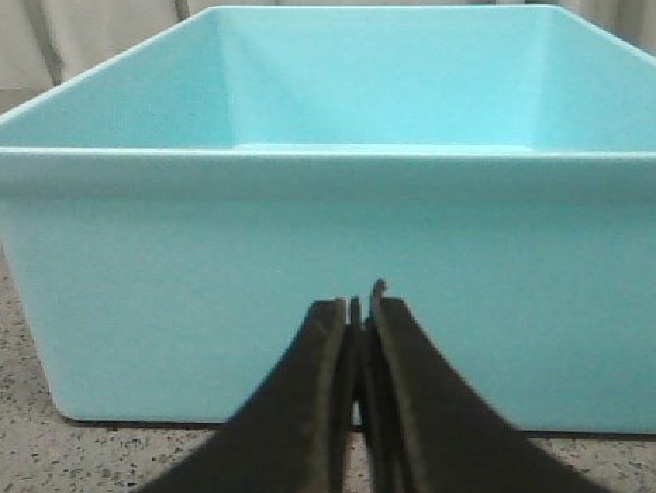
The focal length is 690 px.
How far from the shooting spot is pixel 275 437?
0.246 ft

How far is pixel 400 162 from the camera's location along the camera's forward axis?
0.599ft

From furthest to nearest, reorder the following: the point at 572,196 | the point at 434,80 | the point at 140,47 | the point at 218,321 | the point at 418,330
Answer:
the point at 434,80
the point at 140,47
the point at 218,321
the point at 572,196
the point at 418,330

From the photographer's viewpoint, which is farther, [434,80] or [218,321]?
[434,80]

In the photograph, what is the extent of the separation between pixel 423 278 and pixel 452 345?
26 millimetres

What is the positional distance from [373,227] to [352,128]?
0.313 meters

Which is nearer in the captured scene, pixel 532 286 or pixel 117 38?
pixel 532 286

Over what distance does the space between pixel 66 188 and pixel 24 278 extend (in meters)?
0.036

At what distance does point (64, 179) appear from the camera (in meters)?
0.193

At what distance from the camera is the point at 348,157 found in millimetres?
183

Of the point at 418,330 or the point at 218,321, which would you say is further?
the point at 218,321

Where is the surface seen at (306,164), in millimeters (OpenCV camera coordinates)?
(-6, -22, 185)

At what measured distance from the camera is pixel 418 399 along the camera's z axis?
84mm

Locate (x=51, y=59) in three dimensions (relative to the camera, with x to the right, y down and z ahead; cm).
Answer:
(-27.7, -18.7, 69.5)

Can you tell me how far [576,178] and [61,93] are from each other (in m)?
0.186

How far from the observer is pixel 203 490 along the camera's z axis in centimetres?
6.5

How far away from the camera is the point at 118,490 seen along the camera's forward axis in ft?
0.715

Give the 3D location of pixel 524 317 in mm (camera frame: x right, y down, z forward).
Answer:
(58, 21, 205)

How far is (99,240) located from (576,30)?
0.305m

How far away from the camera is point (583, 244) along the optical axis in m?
0.190

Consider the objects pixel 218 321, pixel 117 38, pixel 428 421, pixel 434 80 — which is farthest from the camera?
pixel 117 38

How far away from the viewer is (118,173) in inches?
7.51

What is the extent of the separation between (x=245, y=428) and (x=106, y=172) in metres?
0.131
